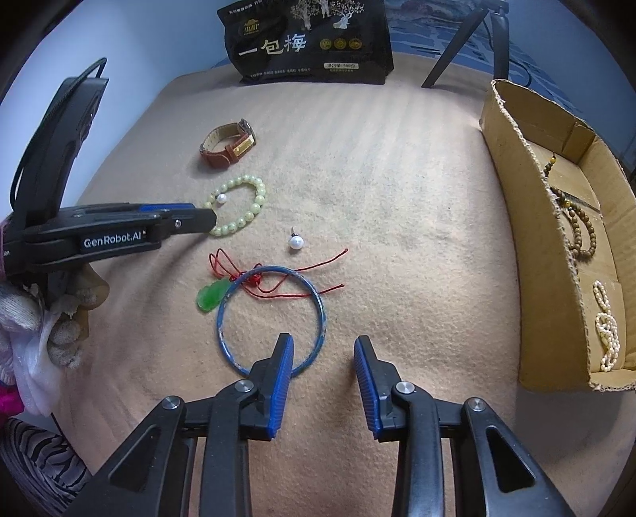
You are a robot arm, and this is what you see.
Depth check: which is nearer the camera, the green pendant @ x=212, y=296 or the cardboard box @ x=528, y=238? the cardboard box
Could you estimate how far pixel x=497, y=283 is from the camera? 130 mm
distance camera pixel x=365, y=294 144 mm
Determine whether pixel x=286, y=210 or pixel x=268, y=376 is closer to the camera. pixel x=268, y=376
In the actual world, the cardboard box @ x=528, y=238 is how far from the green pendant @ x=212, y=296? 215 mm
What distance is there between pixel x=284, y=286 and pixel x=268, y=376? 75 mm
